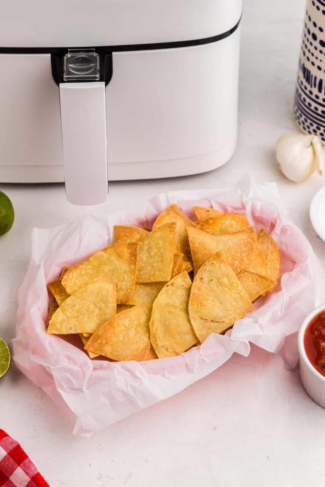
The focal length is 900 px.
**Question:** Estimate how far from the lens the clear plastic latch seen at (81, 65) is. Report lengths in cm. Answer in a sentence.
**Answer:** It's about 93.5 centimeters away.

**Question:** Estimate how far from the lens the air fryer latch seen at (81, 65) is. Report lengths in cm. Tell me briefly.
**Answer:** Depth: 93.5 centimeters.

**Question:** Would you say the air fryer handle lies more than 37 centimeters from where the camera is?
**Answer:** yes

